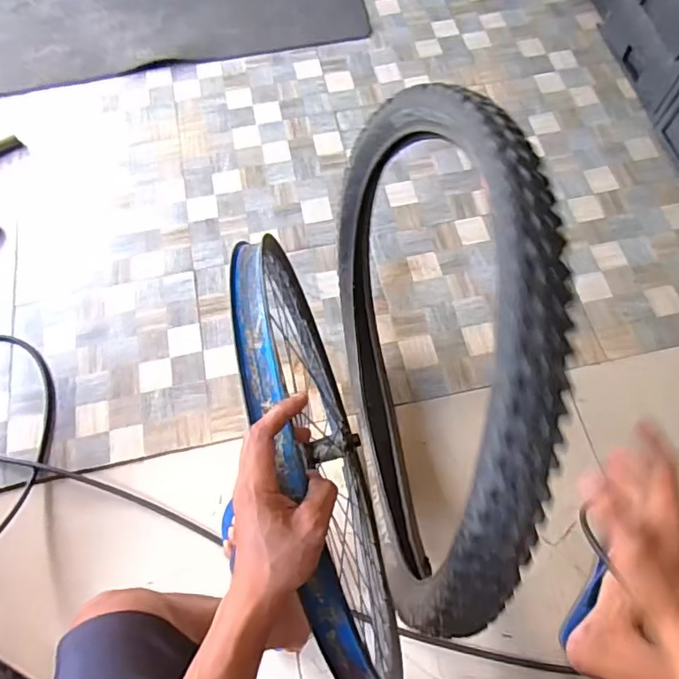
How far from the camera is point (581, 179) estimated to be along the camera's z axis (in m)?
1.280

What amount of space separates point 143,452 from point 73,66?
1.060m

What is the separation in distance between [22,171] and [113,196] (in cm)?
21.7

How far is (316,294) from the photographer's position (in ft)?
3.861

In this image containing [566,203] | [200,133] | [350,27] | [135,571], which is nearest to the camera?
[135,571]

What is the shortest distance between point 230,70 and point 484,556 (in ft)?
4.457

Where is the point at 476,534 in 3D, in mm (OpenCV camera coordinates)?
(117, 165, 466)

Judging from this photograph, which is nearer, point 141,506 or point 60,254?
point 141,506

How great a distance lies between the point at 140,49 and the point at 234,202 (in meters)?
0.544

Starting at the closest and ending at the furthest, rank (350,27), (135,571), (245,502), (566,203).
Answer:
(245,502), (135,571), (566,203), (350,27)

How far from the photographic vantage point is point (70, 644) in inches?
18.83

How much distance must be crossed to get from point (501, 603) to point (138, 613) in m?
0.330

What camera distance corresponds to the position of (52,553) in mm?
964

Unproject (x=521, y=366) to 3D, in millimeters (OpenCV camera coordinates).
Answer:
(144, 21, 435)

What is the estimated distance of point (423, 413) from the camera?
1.018 meters

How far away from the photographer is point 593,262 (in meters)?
1.175

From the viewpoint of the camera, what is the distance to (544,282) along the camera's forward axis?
17.31 inches

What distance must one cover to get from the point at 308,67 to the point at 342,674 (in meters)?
1.373

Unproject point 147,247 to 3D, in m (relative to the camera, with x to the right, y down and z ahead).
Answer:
(-0.426, -0.205, 1.216)

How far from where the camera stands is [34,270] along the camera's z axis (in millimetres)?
1208

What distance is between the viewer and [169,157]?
1322 millimetres

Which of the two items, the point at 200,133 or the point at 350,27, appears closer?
the point at 200,133
